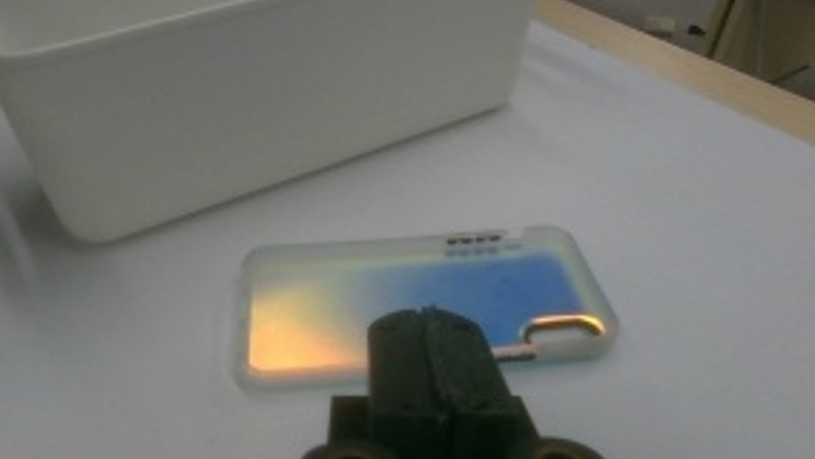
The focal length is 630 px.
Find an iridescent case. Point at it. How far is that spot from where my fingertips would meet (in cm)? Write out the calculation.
Where the fingertips would meet: at (412, 365), depth ~ 11.2 cm
Iridescent case: at (500, 276), depth ~ 26.6 cm
Forward = object depth - fingertip depth = 26.6 - 11.2 = 15.4 cm
Right of the fingertips ~ 5.0 cm
Down from the fingertips ~ -2.7 cm
Total distance = sqrt(forward**2 + right**2 + down**2) = sqrt(15.4**2 + 5.0**2 + (-2.7)**2) = 16.4 cm
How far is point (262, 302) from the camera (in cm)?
25.7
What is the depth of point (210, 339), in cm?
24.3
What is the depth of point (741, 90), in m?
0.428
